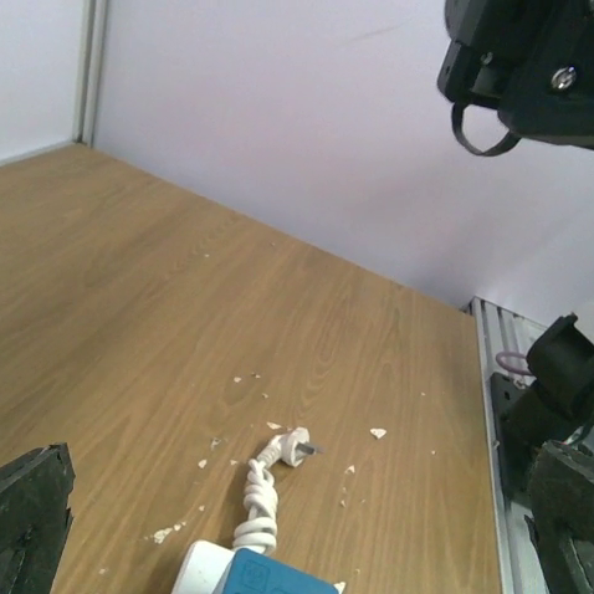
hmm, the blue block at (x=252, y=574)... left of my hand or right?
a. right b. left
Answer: b. left
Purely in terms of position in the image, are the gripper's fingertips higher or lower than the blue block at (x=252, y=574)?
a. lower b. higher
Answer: b. higher
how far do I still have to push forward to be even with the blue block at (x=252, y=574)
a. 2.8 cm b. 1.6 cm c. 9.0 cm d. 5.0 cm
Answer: c. 9.0 cm
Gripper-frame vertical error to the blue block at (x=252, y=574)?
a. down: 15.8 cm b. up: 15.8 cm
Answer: a. down: 15.8 cm
